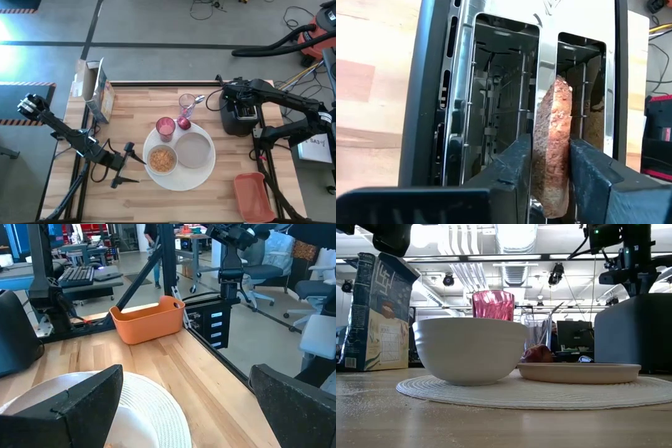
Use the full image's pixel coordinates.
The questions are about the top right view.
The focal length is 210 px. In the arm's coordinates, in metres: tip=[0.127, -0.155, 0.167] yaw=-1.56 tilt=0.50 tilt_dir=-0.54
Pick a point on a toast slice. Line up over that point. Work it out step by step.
Toast slice: pixel (552, 142)
Spot straight below the gripper: (553, 145)
Error right in the image ≈ -0.004 m
Error up in the image ≈ 0.002 m
Image right, in the arm's axes = (cos(yaw), sin(yaw)) = (cos(-1.56), sin(-1.56)) = (0.011, -1.000)
Image up, in the arm's axes = (-sin(yaw), cos(yaw)) = (1.000, 0.011)
Move = error right * image right + error up * image up = -0.004 * (0.011, -1.000) + 0.002 * (1.000, 0.011) = (0.002, 0.004) m
Target = tip + move = (0.127, -0.155) + (0.002, 0.004) = (0.129, -0.151) m
Length of the move = sqrt(0.002^2 + 0.004^2) = 0.004 m
Lined up to begin with (within 0.02 m)? 0.004 < 0.02, so yes
